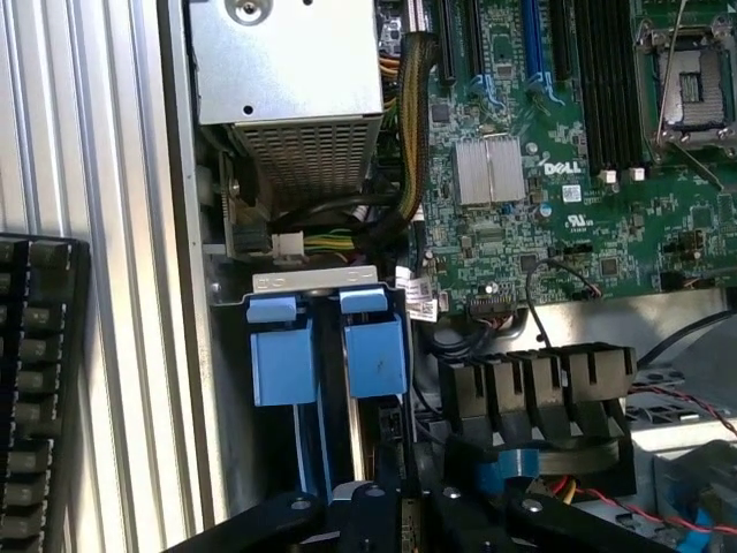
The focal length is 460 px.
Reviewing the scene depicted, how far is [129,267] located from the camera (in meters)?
0.308

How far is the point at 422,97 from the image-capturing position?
0.721ft

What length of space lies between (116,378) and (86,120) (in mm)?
177

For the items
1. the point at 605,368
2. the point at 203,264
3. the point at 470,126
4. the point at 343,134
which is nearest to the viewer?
the point at 203,264

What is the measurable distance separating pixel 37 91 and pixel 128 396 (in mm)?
216

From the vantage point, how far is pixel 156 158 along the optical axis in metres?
0.311

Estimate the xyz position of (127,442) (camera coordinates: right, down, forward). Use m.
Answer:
(-0.165, 0.111, 0.309)

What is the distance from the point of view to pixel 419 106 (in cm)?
22.0

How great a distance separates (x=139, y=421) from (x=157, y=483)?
1.78 inches

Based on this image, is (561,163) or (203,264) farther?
(561,163)

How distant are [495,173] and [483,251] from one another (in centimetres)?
5.2

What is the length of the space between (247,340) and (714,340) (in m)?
0.260

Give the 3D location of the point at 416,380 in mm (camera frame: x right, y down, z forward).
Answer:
(33, 68, 311)

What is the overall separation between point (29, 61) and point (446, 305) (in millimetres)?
325

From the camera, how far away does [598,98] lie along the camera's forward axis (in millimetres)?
309

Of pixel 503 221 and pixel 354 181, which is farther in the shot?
pixel 503 221

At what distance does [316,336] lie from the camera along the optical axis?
0.566 feet

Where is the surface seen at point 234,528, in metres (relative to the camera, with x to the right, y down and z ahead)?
(-0.028, 0.051, 0.093)

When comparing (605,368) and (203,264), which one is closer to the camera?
(203,264)

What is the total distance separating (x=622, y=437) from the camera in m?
0.228

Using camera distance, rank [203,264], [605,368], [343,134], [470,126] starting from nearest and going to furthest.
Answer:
1. [203,264]
2. [343,134]
3. [605,368]
4. [470,126]

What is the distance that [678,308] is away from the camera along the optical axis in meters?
0.330

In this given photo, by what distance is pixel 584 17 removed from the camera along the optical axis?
0.309m
